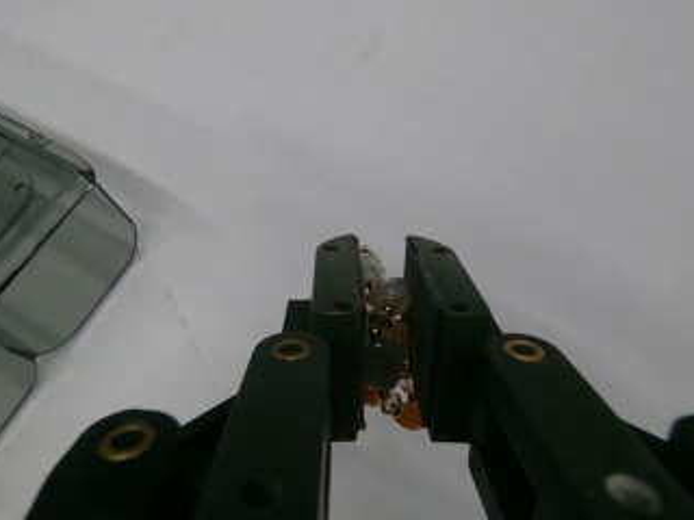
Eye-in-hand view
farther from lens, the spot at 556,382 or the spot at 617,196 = the spot at 617,196
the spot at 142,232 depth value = 199 mm
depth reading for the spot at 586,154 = 203 mm
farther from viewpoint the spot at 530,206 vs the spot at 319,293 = the spot at 530,206
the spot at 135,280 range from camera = 190 mm
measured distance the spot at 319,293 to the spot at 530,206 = 138 mm
